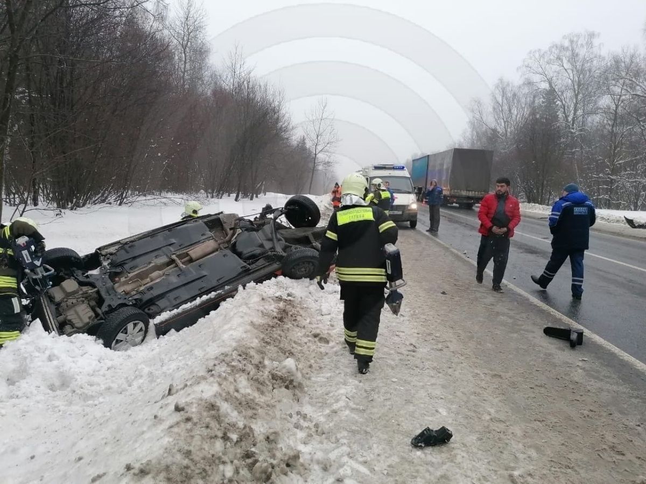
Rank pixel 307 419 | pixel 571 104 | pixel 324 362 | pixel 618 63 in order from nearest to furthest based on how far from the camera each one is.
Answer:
pixel 307 419 → pixel 324 362 → pixel 618 63 → pixel 571 104

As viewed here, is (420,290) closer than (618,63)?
Yes

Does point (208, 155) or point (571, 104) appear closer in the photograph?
point (208, 155)

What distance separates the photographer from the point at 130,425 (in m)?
2.62

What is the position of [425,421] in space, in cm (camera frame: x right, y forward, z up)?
(76, 297, -133)

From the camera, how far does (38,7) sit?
7680 millimetres

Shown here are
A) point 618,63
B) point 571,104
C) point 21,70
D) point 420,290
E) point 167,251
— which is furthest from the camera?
point 571,104

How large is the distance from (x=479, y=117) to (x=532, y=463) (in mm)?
50348

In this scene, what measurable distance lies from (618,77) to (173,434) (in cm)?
3244

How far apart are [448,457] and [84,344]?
3473 millimetres

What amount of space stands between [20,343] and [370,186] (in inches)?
420

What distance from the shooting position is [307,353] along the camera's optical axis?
12.8 ft

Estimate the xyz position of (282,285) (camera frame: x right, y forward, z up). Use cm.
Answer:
(-52, 521, -57)

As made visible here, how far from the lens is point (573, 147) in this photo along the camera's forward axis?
35938 millimetres

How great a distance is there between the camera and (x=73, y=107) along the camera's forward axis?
36.5 ft

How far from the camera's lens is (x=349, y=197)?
12.3 feet

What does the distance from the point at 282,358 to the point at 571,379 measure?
105 inches

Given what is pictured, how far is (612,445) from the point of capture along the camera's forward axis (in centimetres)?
278

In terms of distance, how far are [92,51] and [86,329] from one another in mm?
10115

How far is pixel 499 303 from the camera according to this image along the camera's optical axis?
5.91 metres

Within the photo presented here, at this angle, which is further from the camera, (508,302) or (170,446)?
(508,302)

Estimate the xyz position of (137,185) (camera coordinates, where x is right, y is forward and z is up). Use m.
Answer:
(-7.73, 16.67, 2.34)

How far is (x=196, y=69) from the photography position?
3422 centimetres
